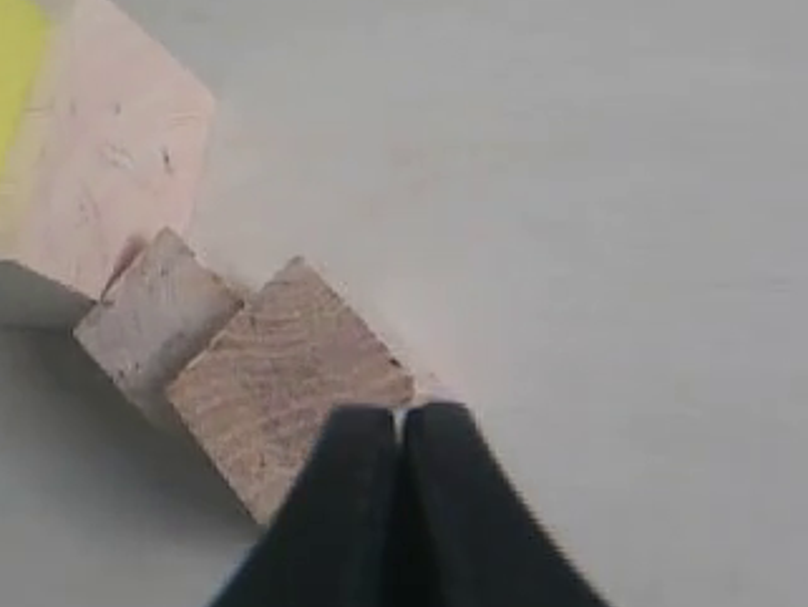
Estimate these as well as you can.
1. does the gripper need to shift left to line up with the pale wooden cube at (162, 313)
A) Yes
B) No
A
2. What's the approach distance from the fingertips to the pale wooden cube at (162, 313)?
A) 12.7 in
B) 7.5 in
B
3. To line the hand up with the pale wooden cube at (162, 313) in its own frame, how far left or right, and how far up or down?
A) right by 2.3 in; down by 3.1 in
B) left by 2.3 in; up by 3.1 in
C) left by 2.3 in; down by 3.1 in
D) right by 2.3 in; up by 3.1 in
C
